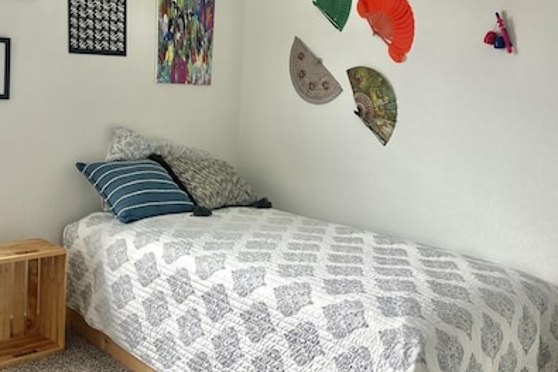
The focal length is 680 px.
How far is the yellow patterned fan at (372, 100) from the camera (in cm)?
307.0
